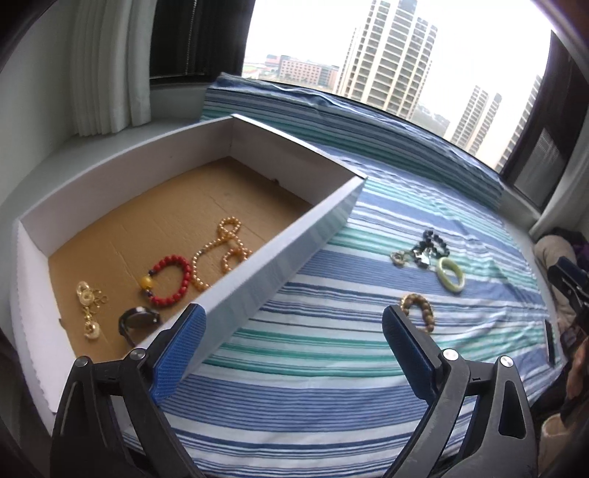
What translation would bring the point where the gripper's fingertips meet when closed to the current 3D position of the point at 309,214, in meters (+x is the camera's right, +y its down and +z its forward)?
(0.018, -0.066, 0.113)

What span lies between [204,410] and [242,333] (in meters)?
0.100

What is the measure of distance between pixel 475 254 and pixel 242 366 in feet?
1.890

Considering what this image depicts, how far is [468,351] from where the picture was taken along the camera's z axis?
264 millimetres

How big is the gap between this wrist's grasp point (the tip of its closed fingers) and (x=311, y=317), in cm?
15.2

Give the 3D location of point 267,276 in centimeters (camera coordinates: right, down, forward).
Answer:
(-2.4, 3.2, 21.4)

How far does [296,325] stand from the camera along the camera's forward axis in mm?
259

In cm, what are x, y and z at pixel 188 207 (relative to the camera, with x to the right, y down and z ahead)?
(-17.4, -5.9, 34.8)

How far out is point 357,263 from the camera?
346mm

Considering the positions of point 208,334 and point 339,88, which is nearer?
point 208,334

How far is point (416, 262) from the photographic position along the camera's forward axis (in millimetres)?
376

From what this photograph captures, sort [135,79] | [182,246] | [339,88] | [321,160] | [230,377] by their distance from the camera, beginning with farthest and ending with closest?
[339,88] > [135,79] > [321,160] > [182,246] > [230,377]

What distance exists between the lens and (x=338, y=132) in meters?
0.616

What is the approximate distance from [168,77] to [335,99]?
2.121 ft

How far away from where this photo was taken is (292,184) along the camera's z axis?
0.415 m

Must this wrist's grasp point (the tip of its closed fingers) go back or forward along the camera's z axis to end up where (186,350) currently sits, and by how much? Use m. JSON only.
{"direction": "back", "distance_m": 0.045}

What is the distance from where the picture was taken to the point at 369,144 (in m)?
0.629

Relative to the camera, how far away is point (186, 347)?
0.284 feet

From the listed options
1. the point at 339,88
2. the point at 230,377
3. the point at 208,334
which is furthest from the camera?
the point at 339,88

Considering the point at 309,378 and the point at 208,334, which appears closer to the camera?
the point at 208,334

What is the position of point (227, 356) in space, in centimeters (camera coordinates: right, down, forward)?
(-7.0, 12.2, 21.6)

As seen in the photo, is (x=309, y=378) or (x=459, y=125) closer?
(x=309, y=378)

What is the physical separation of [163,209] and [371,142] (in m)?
0.600

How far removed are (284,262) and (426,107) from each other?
0.874 metres

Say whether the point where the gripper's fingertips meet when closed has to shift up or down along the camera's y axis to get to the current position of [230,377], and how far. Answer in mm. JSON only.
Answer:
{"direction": "down", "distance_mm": 105}

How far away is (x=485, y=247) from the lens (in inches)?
18.88

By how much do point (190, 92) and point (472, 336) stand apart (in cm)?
95.1
